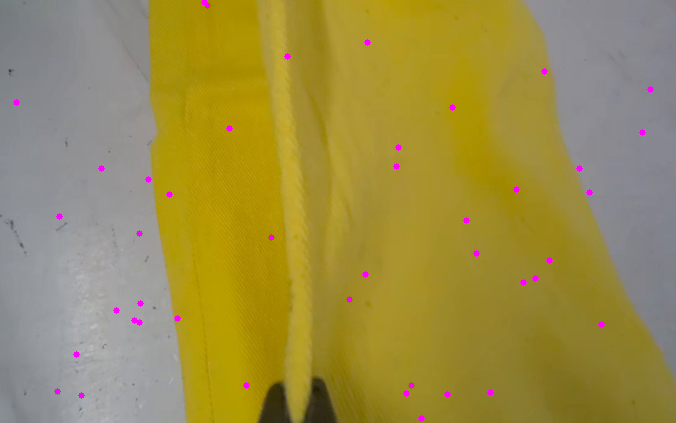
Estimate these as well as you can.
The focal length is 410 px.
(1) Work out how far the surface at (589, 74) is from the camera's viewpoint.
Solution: around 251 mm
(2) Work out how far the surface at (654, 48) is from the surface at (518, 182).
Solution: around 141 mm
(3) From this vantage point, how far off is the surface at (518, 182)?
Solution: around 214 mm
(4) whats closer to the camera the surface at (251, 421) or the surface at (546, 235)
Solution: the surface at (251, 421)
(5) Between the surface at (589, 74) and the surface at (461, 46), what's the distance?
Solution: around 86 mm
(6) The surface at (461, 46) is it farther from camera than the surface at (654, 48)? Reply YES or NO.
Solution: NO
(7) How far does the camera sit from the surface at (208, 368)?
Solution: around 181 mm
